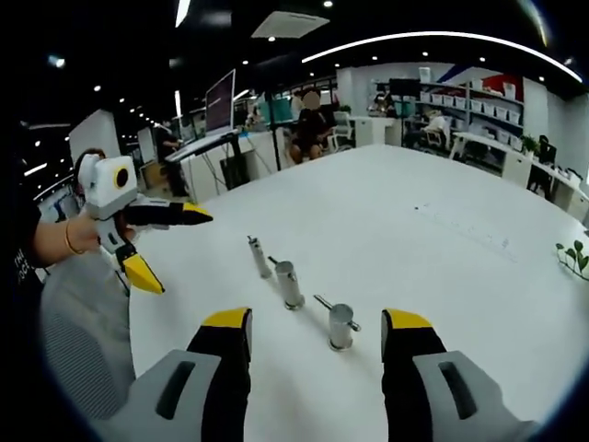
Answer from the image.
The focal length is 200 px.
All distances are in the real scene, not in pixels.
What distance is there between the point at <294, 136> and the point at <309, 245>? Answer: 2.31 m
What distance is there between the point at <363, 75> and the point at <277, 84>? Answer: 4.69 m
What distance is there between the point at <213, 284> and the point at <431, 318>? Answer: 0.30 m
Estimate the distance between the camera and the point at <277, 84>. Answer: 1.53 m
